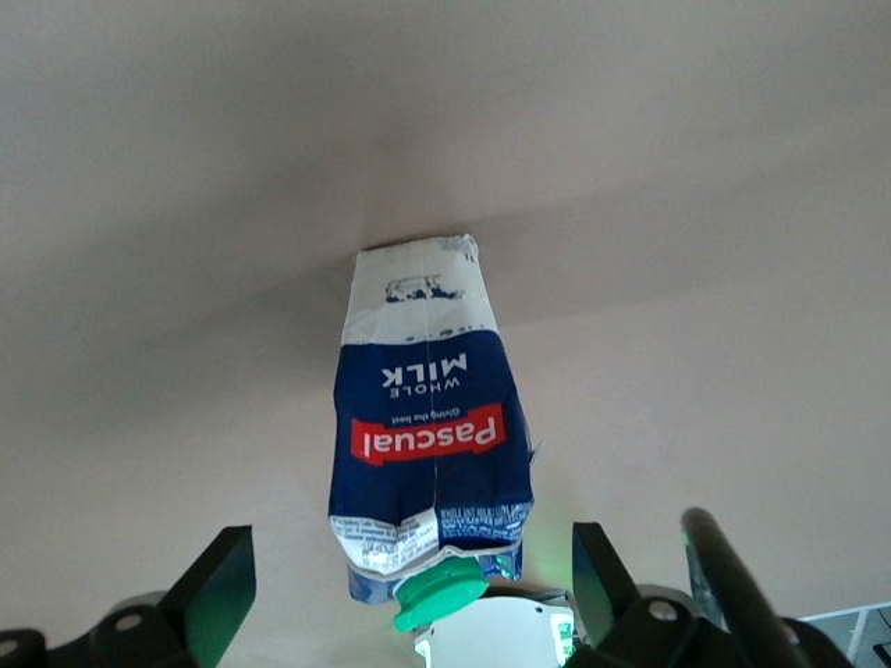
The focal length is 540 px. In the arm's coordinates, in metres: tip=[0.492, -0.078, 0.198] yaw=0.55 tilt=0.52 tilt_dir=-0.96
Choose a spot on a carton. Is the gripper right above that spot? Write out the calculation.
Carton: at (429, 447)
Spot straight below the gripper: (413, 499)
Offset right in the image ≈ 0.005 m
Offset up in the image ≈ 0.005 m
Image right, in the arm's axes = (cos(yaw), sin(yaw)) = (cos(0.55), sin(0.55)) = (0.853, 0.523)
Image up, in the arm's axes = (-sin(yaw), cos(yaw)) = (-0.523, 0.853)
Move = offset right × image right + offset up × image up = 0.005 × (0.853, 0.523) + 0.005 × (-0.523, 0.853) = (0.002, 0.007) m
Target = tip + move = (0.492, -0.078) + (0.002, 0.007) = (0.494, -0.071) m
Length of the move = √(0.002² + 0.007²) = 0.007 m
Lined up (within 0.02 m)? 0.007 < 0.02, so yes
